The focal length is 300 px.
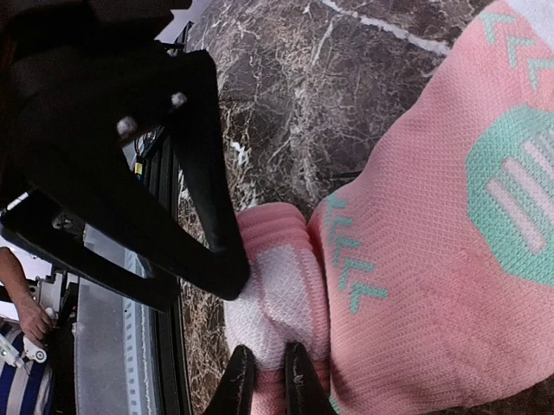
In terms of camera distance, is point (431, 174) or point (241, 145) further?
point (241, 145)

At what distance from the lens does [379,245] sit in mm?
83

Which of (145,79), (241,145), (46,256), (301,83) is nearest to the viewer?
(145,79)

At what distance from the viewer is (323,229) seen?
10.4 centimetres

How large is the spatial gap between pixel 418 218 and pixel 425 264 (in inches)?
0.54

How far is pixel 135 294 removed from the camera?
10.6cm

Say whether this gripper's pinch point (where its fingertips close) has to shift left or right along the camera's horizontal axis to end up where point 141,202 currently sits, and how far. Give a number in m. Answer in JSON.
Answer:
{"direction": "left", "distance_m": 0.031}

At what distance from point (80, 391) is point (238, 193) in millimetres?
530

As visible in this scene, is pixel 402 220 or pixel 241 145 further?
pixel 241 145

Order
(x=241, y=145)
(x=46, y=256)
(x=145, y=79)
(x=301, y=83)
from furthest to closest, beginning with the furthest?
(x=241, y=145) → (x=301, y=83) → (x=46, y=256) → (x=145, y=79)

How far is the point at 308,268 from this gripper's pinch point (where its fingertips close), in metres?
0.034

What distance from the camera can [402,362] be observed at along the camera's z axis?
0.219 ft

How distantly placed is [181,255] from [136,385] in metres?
0.223

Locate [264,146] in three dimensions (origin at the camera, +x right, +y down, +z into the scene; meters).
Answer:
(-0.003, -0.036, 0.170)

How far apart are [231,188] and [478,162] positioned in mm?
142

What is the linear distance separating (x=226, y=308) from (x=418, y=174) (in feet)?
0.258

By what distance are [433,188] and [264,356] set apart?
7.1cm

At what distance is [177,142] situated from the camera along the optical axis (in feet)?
0.303

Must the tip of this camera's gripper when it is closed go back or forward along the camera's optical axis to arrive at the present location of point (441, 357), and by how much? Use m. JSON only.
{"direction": "back", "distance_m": 0.033}

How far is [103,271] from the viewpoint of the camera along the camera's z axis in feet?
0.323

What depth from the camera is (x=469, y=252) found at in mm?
66

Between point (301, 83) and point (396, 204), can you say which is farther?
point (301, 83)

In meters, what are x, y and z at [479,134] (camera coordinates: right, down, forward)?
(0.059, -0.021, 0.067)

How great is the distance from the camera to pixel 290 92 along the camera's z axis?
0.166m

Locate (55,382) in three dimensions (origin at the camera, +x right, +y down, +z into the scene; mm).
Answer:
(-608, 498, 590)

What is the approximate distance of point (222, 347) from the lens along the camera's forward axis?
0.148m

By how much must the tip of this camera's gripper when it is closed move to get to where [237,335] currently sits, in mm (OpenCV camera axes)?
(-11, -10, -2)
